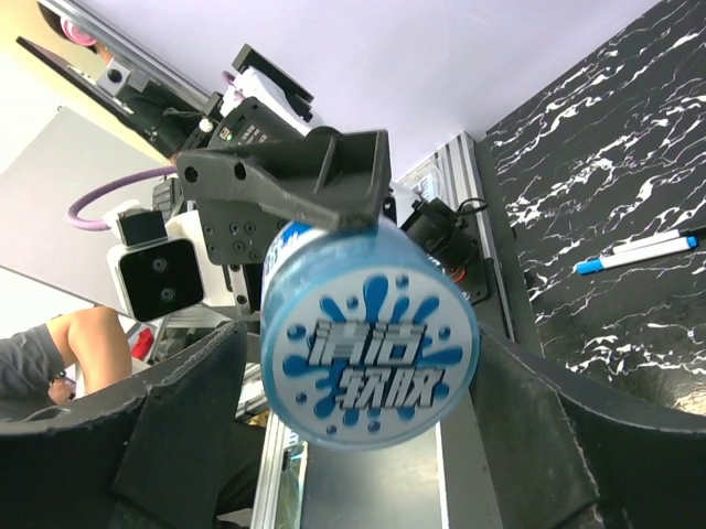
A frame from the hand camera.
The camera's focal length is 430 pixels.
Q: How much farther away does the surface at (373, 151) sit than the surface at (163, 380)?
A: approx. 9.9 centimeters
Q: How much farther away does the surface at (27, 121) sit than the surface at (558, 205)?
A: approx. 154.5 centimeters
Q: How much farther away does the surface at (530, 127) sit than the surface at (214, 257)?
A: approx. 50.9 centimeters
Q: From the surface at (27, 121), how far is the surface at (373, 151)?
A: approx. 267.9 centimeters
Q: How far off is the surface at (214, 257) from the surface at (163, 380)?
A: approx. 14.6 centimeters
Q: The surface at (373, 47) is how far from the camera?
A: approx. 75.9 centimeters
